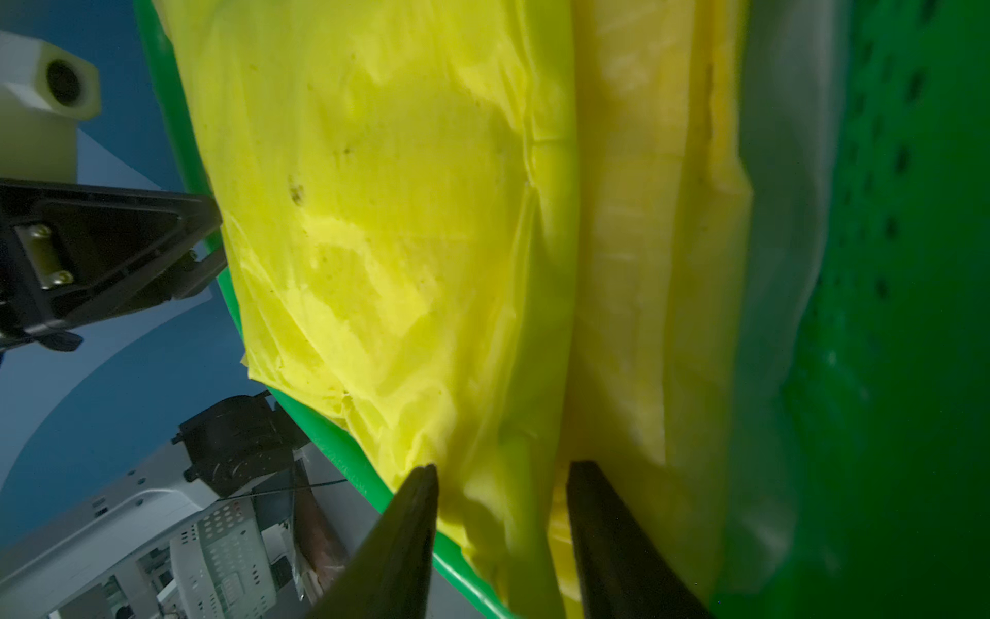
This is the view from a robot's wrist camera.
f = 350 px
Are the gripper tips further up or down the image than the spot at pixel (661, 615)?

up

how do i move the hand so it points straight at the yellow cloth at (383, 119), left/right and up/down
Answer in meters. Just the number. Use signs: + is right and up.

[-0.029, 0.087]

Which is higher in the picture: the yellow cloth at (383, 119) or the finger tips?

the yellow cloth at (383, 119)

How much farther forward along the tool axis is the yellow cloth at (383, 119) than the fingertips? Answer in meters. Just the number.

0.035

